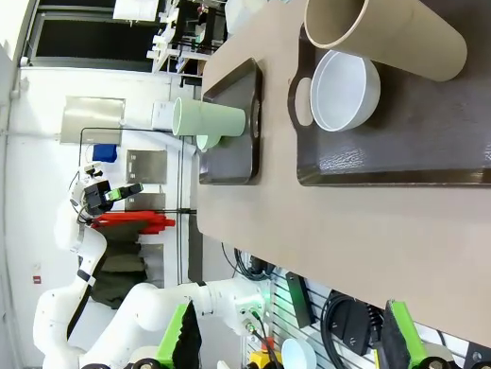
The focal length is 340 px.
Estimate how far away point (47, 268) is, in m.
3.192
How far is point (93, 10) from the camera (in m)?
3.177
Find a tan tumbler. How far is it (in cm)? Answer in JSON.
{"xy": [395, 30], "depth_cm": 23.3}
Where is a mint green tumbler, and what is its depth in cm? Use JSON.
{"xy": [208, 119], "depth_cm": 72.7}
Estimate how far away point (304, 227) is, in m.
0.583
